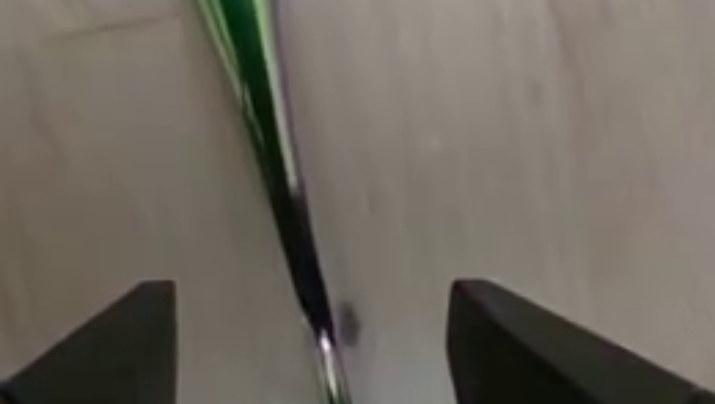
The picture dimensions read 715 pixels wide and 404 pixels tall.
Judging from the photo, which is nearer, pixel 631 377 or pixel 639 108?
pixel 631 377

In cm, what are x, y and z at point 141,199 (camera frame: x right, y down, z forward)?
(-2.9, 0.0, 11.4)

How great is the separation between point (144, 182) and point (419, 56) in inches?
1.55

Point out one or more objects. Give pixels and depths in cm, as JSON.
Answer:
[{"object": "iridescent rainbow-finish metal spoon", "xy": [262, 75], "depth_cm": 11.3}]

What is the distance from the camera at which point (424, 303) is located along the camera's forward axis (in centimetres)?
12.4

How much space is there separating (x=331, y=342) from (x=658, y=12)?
6.1 cm

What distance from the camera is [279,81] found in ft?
0.374

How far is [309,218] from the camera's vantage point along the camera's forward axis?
0.388ft

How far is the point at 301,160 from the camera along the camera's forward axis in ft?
0.385

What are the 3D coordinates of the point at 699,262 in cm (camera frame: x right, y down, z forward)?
(4.6, 0.8, 13.0)

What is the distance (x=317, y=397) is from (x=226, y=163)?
35 millimetres

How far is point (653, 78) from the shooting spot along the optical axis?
124mm

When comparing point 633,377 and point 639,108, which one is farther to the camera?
point 639,108

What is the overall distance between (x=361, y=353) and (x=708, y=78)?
2.32 inches

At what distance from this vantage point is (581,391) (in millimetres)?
78

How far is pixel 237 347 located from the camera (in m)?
0.121

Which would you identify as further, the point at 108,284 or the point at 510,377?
the point at 108,284

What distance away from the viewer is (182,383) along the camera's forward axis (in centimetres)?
12.0
